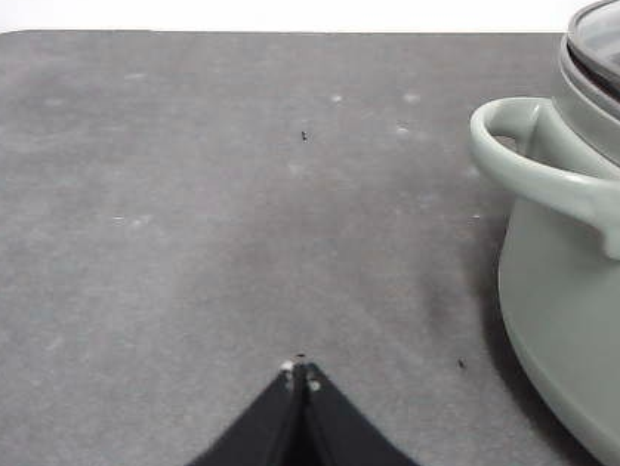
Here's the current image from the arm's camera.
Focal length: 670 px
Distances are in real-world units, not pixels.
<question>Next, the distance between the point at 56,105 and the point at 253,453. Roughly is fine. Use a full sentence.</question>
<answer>The real-world distance between the point at 56,105 and the point at 253,453 is approximately 529 mm.</answer>
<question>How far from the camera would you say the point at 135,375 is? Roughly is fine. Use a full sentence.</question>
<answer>Along the camera's viewing axis, the point at 135,375 is 295 mm out.</answer>
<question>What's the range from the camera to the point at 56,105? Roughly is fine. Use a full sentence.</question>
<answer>From the viewpoint of this photo, the point at 56,105 is 562 mm away.</answer>
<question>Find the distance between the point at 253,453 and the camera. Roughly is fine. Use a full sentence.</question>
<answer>In this image, the depth of the point at 253,453 is roughly 92 mm.</answer>
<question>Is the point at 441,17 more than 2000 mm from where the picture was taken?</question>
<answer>No</answer>
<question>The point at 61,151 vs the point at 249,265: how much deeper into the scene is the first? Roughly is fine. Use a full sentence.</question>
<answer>The extra depth of the point at 61,151 over the point at 249,265 is 118 mm.</answer>
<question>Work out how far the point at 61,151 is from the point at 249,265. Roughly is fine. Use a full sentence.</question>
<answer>The actual distance between the point at 61,151 and the point at 249,265 is close to 203 mm.</answer>
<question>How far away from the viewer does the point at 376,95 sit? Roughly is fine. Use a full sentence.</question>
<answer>The point at 376,95 appears at a camera distance of 589 mm.</answer>
